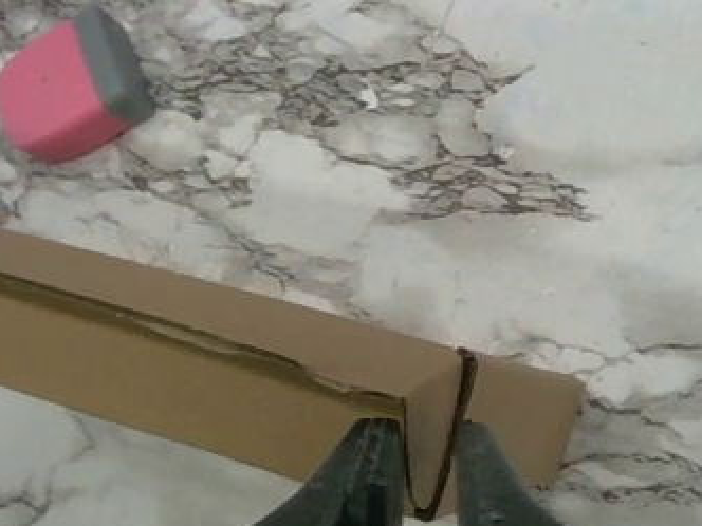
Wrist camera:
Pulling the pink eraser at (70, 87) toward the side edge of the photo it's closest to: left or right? left
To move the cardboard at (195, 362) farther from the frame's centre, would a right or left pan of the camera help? right
